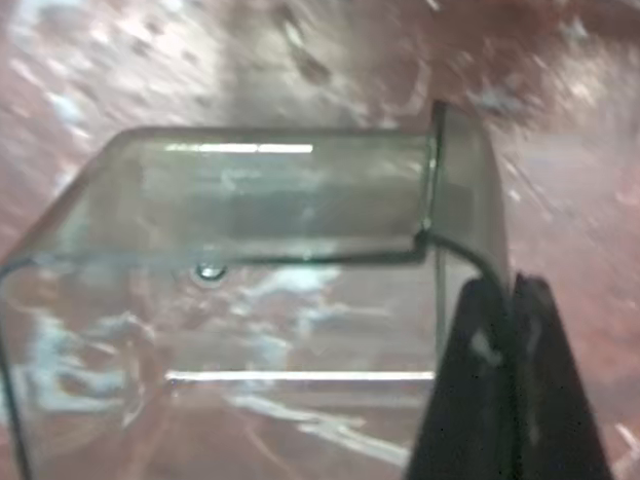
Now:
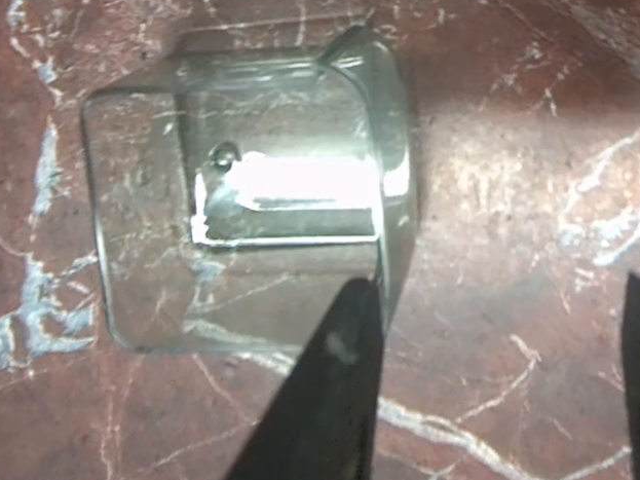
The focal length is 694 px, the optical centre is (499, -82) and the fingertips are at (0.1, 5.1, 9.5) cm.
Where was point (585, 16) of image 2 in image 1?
out of view
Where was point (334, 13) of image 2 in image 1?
[464, 77]
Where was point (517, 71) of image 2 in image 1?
out of view
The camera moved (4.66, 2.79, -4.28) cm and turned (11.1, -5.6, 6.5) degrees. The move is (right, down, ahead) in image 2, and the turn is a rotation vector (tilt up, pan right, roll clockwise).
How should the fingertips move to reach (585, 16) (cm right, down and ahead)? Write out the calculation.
In image 1: out of view, so can't triangulate
Estimated depth ≈ 15.2 cm
Right of the camera = (x - centre x) · depth / focal length = (585 - 499) · 15.2 / 694 = 1.9 cm
Down from the camera = (y - centre y) · depth / focal length = (16 - (-82)) · 15.2 / 694 = 2.1 cm
From the fingertips = (right, down, depth) - fingertips = (1.9, 2.1, 15.2) - (0.1, 5.1, 9.5) = (1.8, -3.0, 5.7) cm
Would the fingertips close on that exact spot? no
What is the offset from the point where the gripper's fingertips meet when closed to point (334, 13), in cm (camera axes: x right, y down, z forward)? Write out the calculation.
In image 1: (464, 77)
Lens distortion: small
Corrected for the turn = (464, 77) rotated by (-11.1, 5.6, -6.5) degrees = (559, 226)
Parallax in x = 559 - 334 = 225 px
Pixels from centre = 559 - 499 = 60 px
Depth = (focal length · move right - pixels from centre · move ahead) / parallax = (694 · 4.66 - 60 · (-4.28)) / 225 = (3234.04 - (-256.8)) / 225 = 3490.84 / 225 = 15.5 cm
Right of the camera = (x - centre x) · depth / focal length = (334 - 499) · 15.5 / 694 = -3.7 cm
Down from the camera = (y - centre y) · depth / focal length = (13 - (-82)) · 15.5 / 694 = 2.1 cm
From the fingertips = (right, down, depth) - fingertips = (-3.7, 2.1, 15.5) - (0.1, 5.1, 9.5) = (-3.8, -3.0, 6.0) cm
Would the fingertips close on that exact spot? no
